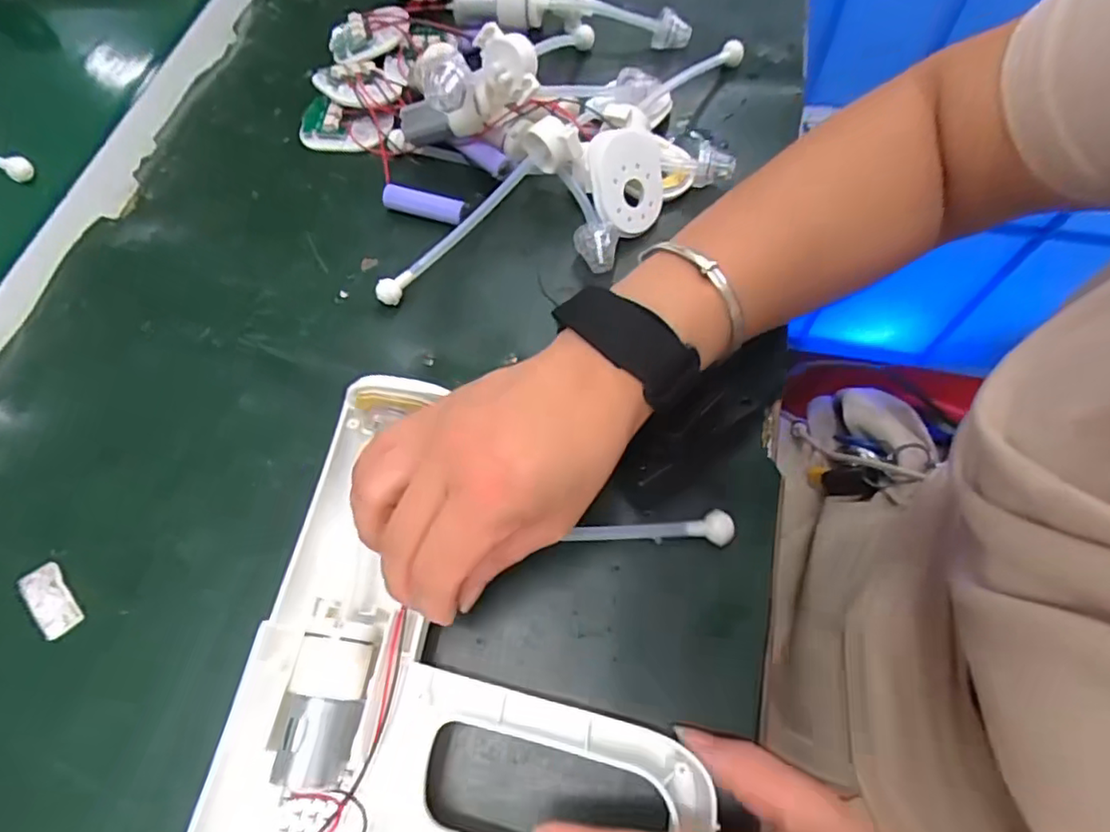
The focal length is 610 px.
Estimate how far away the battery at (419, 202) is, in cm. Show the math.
Opposite edges: (382, 194), (465, 214)
True size ~ 5.1 cm
Size in the image = sqrt((465 - 382)**2 + (214 - 194)**2) = 85 px
Distance = focal length * true size / size in the image = 610 * 5.1 / 85 = 36.6 cm
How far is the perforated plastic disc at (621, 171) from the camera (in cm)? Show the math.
Opposite edges: (623, 127), (623, 237)
True size ~ 6.3 cm
Size in the image = 237 - 127 = 110 px
Distance = focal length * true size / size in the image = 610 * 6.3 / 110 = 34.9 cm
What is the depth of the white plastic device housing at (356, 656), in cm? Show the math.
Opposite edges: (191, 812), (718, 809)
True size ~ 20.6 cm
Size in the image = sqrt((718 - 191)**2 + (812 - 809)**2) = 527 px
Distance = focal length * true size / size in the image = 610 * 20.6 / 527 = 23.8 cm
